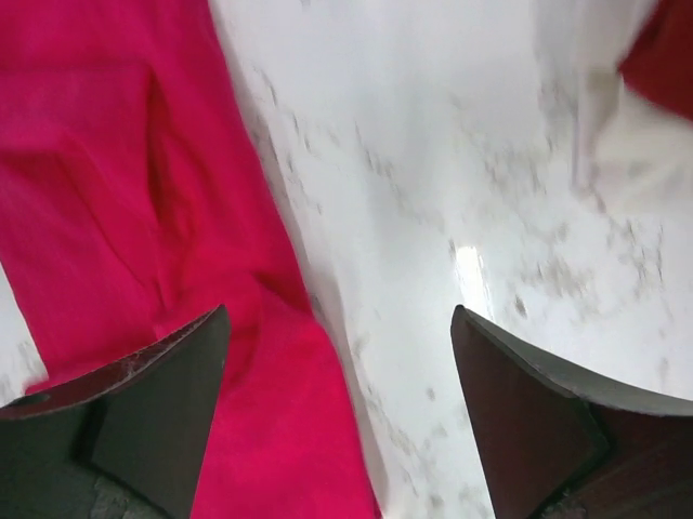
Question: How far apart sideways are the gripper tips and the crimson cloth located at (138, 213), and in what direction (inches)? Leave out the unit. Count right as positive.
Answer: -4.7

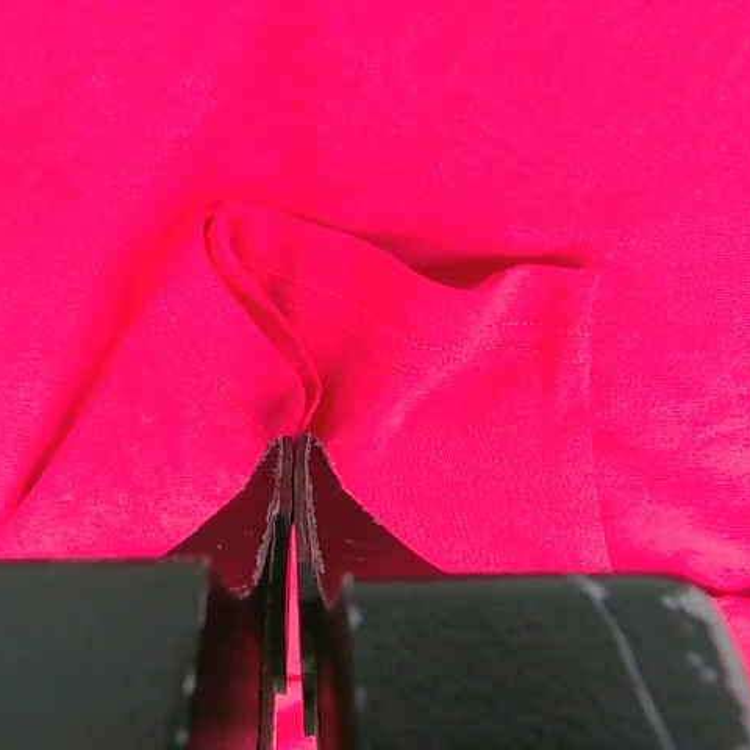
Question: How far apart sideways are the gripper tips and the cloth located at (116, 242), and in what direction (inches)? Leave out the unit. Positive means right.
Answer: -1.7

